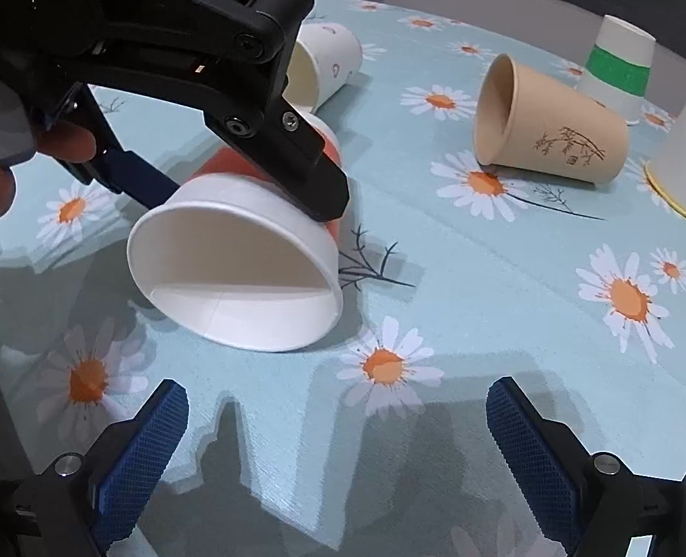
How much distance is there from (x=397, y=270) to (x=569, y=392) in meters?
0.094

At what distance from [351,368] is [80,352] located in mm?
125

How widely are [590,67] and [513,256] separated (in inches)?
9.99

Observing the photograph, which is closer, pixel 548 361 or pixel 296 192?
pixel 296 192

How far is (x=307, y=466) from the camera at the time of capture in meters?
0.125

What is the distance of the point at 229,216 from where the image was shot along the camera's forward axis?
4.19 inches

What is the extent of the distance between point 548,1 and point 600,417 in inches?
38.03

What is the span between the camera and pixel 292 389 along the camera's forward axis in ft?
0.469

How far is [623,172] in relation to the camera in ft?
0.747

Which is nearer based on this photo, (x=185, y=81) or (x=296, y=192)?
(x=185, y=81)

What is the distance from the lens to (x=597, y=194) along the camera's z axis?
0.211 meters

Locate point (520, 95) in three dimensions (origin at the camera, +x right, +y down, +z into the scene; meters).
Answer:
(0.091, -0.092, 0.169)

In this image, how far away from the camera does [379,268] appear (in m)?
0.177

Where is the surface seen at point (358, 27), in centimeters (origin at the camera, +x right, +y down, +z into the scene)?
(2.1, -29.8, 39.7)

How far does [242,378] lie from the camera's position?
14.6cm

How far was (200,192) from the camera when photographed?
0.357 ft

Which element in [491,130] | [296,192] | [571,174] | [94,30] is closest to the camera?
[94,30]

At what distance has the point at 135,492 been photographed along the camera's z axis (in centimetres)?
7.3

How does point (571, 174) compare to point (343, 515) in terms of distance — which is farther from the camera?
point (571, 174)

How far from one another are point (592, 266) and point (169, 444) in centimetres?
20.4

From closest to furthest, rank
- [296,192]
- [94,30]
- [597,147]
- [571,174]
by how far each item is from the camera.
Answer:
[94,30]
[296,192]
[597,147]
[571,174]

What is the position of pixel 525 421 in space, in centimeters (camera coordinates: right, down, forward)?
(4.7, 3.6, 8.7)

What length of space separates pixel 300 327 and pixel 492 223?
117mm
